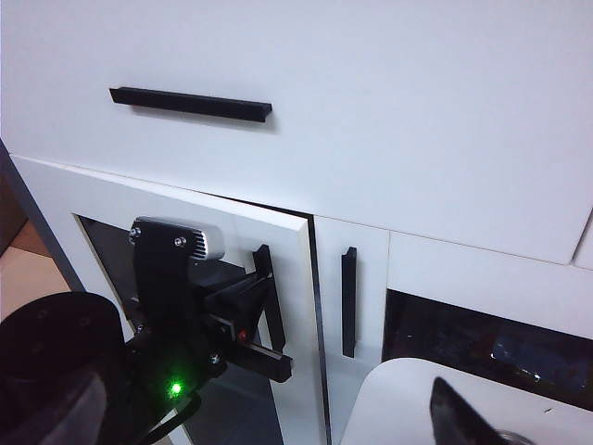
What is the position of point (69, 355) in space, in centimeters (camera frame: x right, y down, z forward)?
(-11.6, 6.7, 21.1)

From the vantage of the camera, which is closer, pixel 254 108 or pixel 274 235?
pixel 254 108

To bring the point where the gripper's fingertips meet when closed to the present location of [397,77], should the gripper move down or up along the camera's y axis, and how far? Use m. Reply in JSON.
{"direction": "up", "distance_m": 0.129}

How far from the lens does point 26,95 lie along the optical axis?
1.417ft

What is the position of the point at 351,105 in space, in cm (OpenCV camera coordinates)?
(3.5, -8.1, 29.5)

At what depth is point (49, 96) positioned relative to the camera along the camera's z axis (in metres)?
0.418

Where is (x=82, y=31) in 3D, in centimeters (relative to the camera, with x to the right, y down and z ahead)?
(-18.2, -15.8, 35.2)

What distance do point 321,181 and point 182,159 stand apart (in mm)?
142

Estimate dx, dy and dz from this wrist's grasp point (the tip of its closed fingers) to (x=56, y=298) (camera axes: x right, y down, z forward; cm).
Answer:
(-13.0, 0.7, 14.4)

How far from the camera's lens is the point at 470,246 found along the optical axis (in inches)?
12.77

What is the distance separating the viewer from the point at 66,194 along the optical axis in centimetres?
51.4

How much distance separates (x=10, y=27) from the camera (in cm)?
38.2

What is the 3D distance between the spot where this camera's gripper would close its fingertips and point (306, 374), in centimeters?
43.9

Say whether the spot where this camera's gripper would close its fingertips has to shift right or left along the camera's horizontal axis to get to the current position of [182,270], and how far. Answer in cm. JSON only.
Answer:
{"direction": "left", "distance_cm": 7.0}

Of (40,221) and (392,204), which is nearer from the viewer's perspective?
(392,204)

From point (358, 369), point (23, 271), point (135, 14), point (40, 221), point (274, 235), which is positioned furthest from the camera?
point (23, 271)

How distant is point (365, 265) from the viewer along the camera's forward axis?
0.382m

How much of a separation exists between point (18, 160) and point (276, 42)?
39.7 cm

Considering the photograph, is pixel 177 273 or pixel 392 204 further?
pixel 392 204

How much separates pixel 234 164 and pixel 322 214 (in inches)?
3.54

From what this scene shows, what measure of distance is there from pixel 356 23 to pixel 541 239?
193 mm

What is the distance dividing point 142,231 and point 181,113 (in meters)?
0.130

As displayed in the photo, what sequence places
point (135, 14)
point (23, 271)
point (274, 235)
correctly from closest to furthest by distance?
1. point (135, 14)
2. point (274, 235)
3. point (23, 271)

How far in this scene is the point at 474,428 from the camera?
3.17 inches

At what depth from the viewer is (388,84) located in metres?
0.276

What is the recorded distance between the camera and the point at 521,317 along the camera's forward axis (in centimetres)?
34.5
